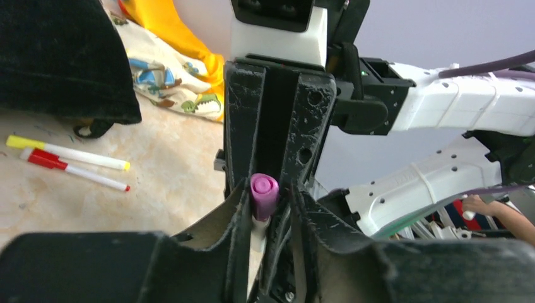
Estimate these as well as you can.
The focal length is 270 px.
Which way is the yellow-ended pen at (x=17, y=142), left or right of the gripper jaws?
Left.
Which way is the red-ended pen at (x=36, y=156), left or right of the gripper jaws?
Left.
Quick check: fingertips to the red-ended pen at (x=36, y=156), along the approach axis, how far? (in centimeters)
About 9.7 centimeters.
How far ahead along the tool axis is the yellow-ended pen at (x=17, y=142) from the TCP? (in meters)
About 0.107 meters.
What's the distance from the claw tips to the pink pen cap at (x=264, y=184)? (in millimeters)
About 19 millimeters.
